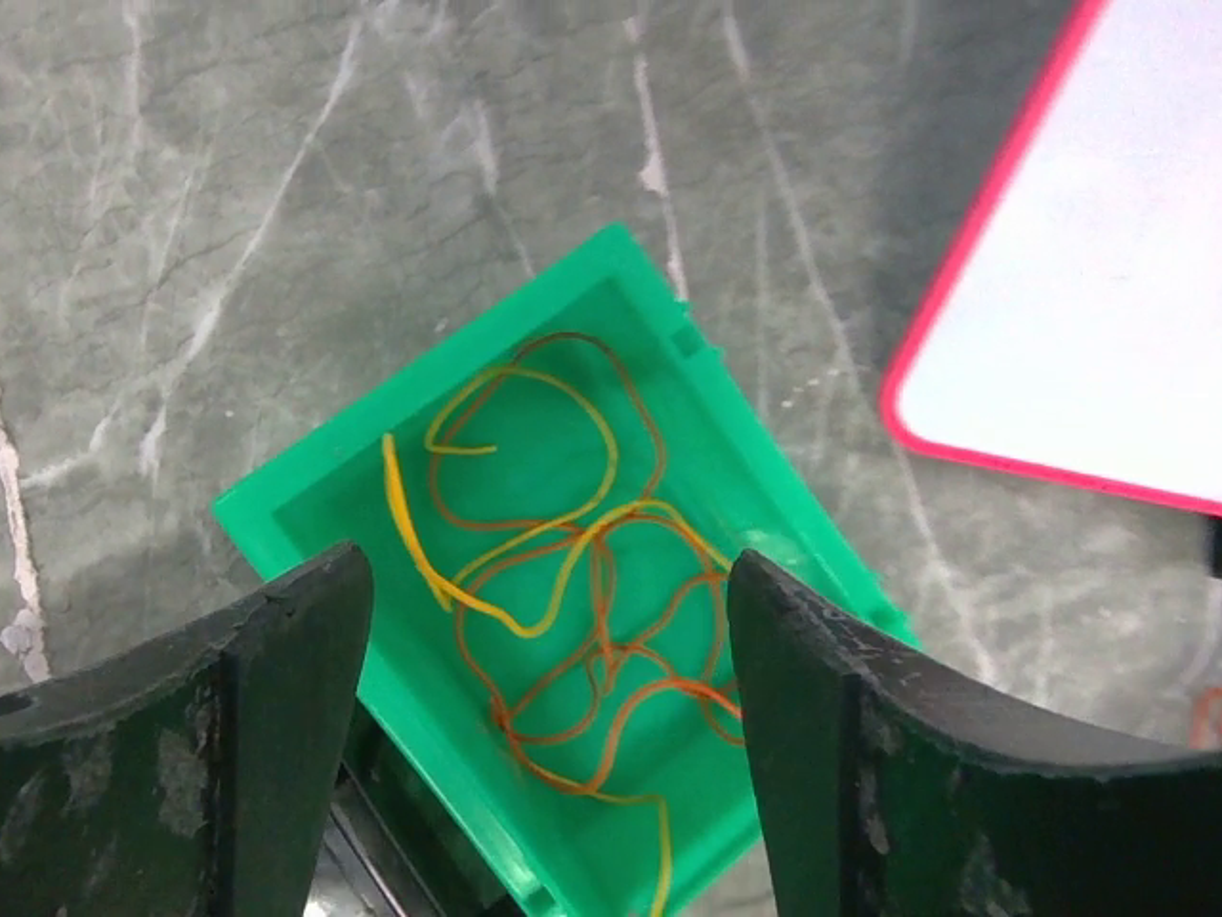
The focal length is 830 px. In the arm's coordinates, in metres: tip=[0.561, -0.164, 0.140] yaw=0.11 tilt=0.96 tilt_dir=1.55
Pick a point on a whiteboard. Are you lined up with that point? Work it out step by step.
Whiteboard: at (1146, 352)
Where the gripper would land if it went straight down: (490, 538)
Error right in the image ≈ 0.206 m
Error up in the image ≈ 0.063 m
Image right, in the arm's axes = (cos(yaw), sin(yaw)) = (cos(0.11), sin(0.11)) = (0.994, 0.110)
Image up, in the arm's axes = (-sin(yaw), cos(yaw)) = (-0.110, 0.994)
Move = error right · image right + error up · image up = 0.206 · (0.994, 0.110) + 0.063 · (-0.110, 0.994) = (0.198, 0.085) m
New position = tip + move = (0.561, -0.164) + (0.198, 0.085) = (0.759, -0.079) m
Length of the move = √(0.198² + 0.085²) = 0.215 m
Lined up (within 0.02 m)? 0.215 ≥ 0.02, so no
